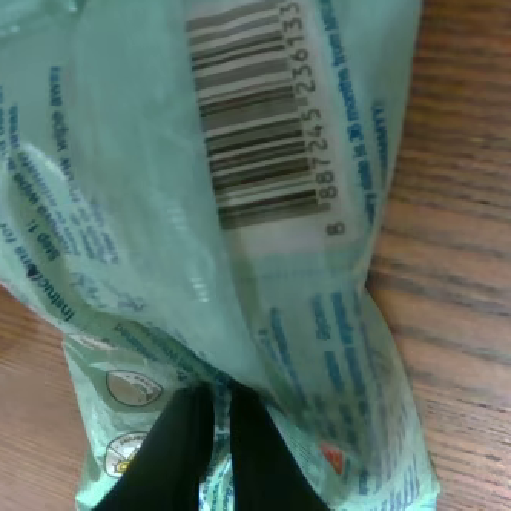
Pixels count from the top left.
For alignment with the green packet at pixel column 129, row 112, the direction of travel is left.
